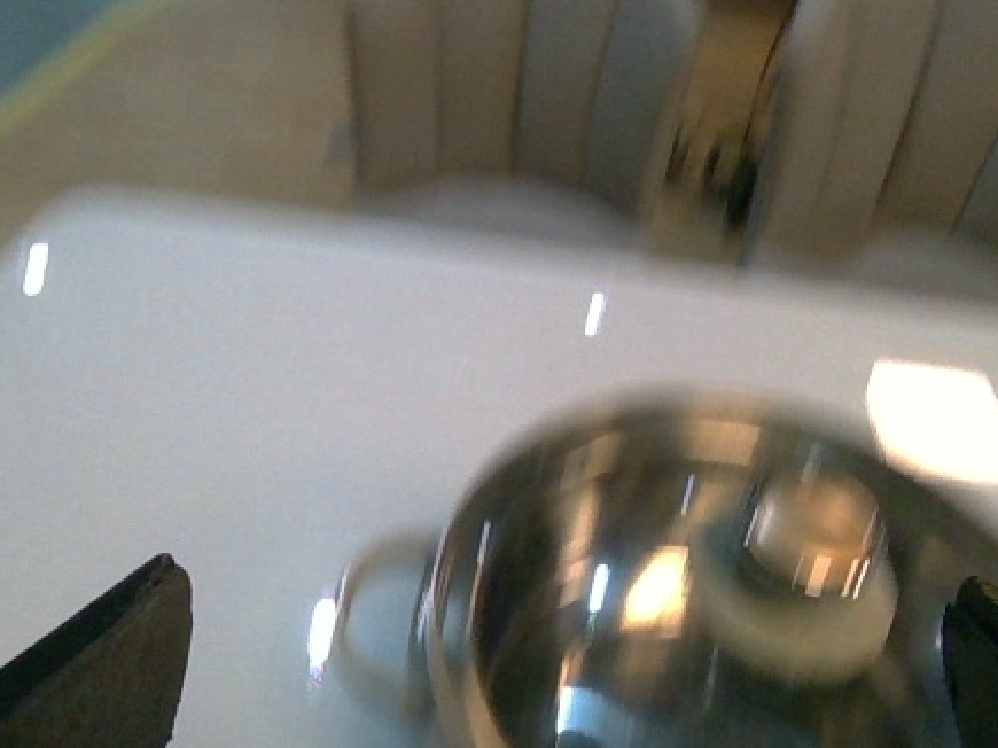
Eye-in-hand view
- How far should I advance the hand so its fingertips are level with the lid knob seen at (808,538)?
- ~153 mm
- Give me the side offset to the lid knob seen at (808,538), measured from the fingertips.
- 96 mm right
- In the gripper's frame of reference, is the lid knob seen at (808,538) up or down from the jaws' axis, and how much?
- 114 mm down
